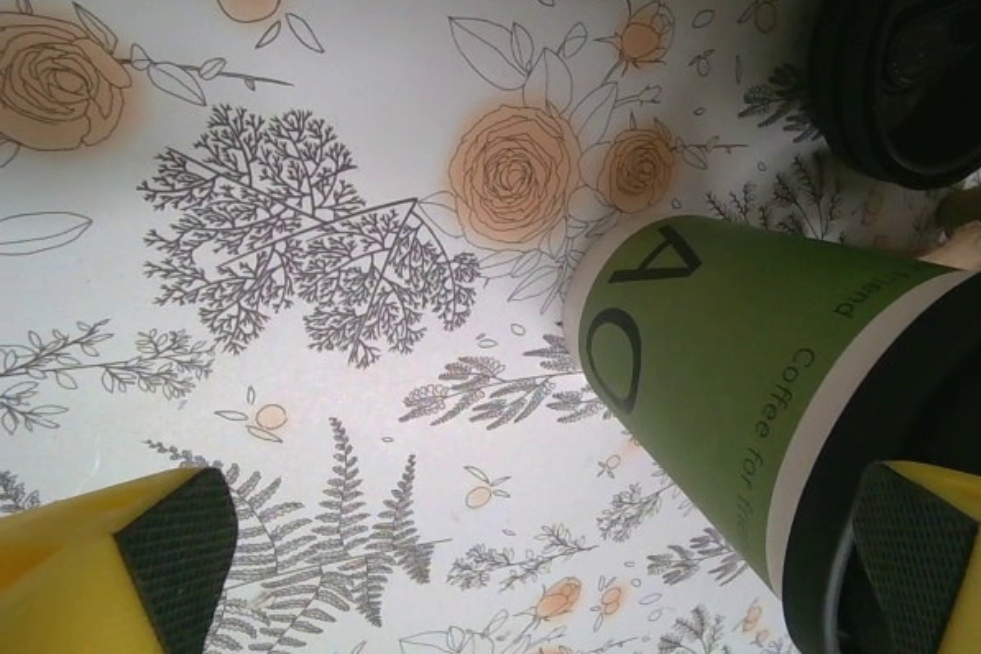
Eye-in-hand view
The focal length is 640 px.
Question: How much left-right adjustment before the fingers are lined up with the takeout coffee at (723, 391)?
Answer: 3.7 cm right, approximately.

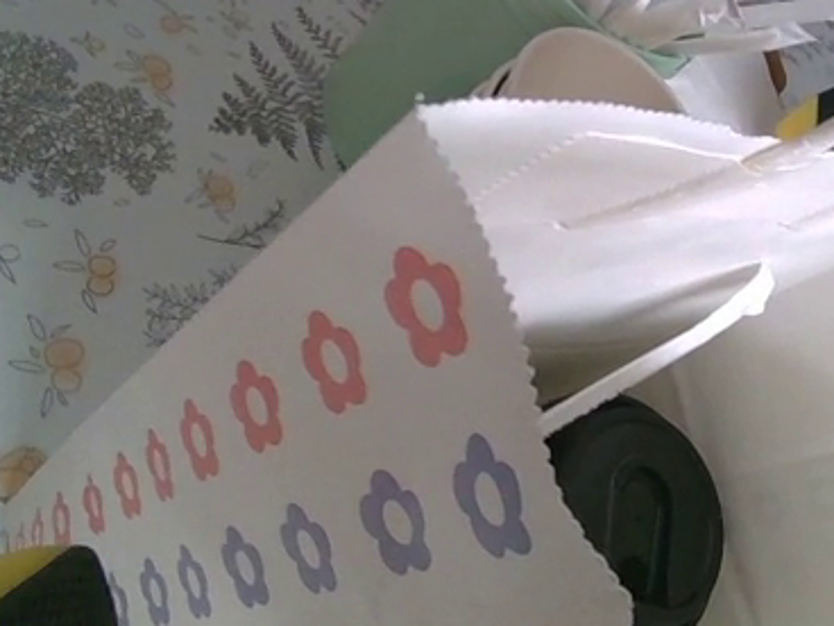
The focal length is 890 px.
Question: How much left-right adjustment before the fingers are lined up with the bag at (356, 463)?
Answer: 2.4 cm left, approximately.

